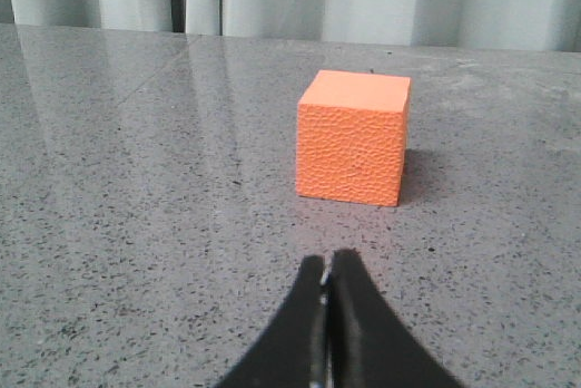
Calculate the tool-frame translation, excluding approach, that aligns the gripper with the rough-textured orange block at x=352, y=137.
Right by 0.009 meters, down by 0.032 meters.
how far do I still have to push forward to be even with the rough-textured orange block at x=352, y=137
0.189 meters.
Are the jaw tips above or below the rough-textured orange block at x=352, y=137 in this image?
Below.
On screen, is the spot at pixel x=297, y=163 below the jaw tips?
No.
